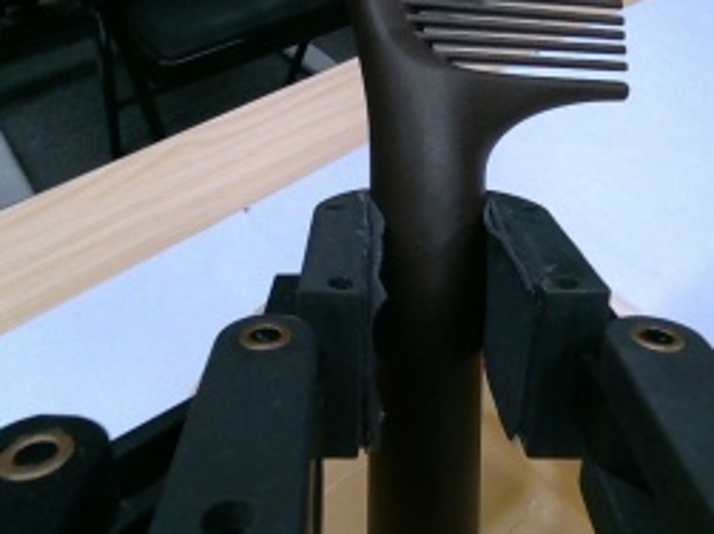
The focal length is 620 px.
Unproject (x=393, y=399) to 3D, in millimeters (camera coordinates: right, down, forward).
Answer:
(6, 22, 103)

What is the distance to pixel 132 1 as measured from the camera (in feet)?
2.979

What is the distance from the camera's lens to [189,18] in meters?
0.872

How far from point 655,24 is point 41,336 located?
39.4 cm

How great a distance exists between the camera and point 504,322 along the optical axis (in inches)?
3.61

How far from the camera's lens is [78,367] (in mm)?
228

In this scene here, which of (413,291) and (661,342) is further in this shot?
(413,291)

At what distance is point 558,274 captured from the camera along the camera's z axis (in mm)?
82

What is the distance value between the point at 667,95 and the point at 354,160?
18.4cm

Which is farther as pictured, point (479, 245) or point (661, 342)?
point (479, 245)

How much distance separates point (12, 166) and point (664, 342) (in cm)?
142.1

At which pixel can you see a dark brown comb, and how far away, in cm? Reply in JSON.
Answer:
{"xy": [428, 171], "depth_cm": 9.9}

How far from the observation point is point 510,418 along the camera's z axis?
3.50 inches

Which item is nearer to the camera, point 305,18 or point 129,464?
point 129,464

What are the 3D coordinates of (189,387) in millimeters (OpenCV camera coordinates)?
(-59, 42, 221)

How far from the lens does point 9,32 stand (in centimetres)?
162.6

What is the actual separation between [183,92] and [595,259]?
4.421 ft

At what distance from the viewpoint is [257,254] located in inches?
10.28
